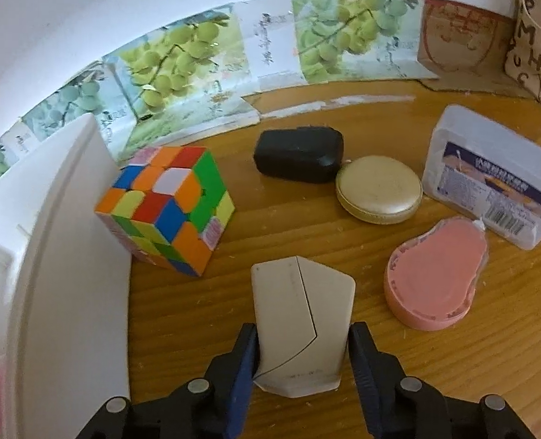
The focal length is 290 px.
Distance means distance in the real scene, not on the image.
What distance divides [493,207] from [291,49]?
0.276 m

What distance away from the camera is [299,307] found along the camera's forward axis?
11.0 cm

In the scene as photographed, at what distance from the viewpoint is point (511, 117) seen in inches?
8.71

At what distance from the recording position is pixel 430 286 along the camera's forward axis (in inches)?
4.76

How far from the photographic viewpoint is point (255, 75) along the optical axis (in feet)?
1.044

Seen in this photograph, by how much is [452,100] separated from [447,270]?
0.227 meters

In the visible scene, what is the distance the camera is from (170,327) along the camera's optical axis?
15.2 centimetres

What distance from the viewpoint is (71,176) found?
0.420 ft

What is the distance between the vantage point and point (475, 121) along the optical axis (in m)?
0.126

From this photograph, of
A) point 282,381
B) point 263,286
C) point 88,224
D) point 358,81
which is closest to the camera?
point 282,381

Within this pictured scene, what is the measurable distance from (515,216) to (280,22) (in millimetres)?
295

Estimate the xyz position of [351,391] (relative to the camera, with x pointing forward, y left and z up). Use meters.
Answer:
(0.112, -0.037, -0.080)

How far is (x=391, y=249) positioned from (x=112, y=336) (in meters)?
0.168

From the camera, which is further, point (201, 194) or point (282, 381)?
point (201, 194)

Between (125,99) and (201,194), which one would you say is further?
(125,99)

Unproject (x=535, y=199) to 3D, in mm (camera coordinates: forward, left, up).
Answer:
(105, -140, 17)

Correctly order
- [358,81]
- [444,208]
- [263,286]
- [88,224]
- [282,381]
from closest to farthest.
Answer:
[282,381] → [263,286] → [88,224] → [444,208] → [358,81]

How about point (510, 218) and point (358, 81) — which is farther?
point (358, 81)

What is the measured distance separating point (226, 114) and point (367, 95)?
145mm

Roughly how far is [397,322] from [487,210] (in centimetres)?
9.1

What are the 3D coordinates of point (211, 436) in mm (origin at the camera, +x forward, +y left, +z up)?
(59, 18, -57)

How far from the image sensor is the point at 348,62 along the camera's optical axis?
31.0 cm

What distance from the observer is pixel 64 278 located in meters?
0.107
